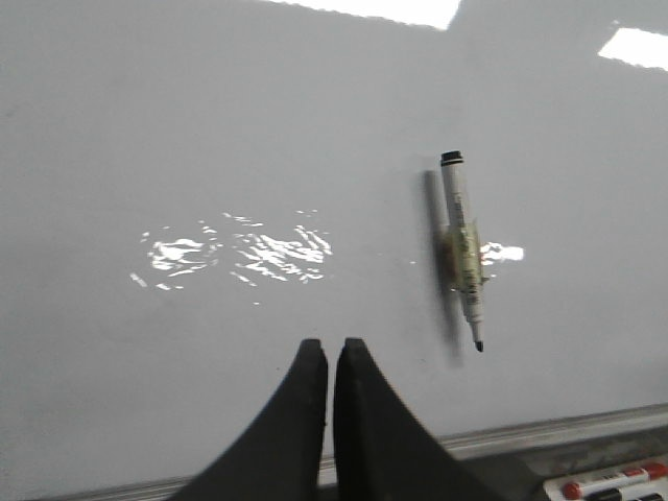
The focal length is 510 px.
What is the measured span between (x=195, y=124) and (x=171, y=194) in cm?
4.3

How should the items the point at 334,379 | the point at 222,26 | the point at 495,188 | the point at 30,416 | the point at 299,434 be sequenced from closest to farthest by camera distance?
the point at 299,434 → the point at 334,379 → the point at 30,416 → the point at 222,26 → the point at 495,188

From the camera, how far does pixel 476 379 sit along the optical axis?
1.170 ft

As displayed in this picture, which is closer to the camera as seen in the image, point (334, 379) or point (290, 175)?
point (334, 379)

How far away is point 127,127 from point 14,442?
0.557 feet

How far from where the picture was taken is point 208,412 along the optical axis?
0.29 metres

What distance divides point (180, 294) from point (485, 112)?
0.807 feet

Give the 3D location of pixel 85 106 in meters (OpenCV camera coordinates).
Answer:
(-0.133, -0.066, 0.277)

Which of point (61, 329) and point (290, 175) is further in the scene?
point (290, 175)

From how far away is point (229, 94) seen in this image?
30.6 cm

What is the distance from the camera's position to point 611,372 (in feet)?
1.33

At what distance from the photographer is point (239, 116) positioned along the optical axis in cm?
30.8

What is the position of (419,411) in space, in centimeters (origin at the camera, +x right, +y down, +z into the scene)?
(5.5, 11.9, 33.9)

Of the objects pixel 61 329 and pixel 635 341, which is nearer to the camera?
pixel 61 329

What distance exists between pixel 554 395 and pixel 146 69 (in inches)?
13.90

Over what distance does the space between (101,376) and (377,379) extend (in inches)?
8.94

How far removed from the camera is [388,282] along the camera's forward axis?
0.34m

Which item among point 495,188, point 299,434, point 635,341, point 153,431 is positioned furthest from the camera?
point 635,341

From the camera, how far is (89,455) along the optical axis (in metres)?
0.27

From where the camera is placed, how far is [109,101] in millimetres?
282

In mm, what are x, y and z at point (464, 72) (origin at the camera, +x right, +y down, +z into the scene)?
(93, -112, 369)

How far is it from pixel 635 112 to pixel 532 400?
0.25 metres

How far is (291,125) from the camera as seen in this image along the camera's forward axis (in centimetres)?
31.9
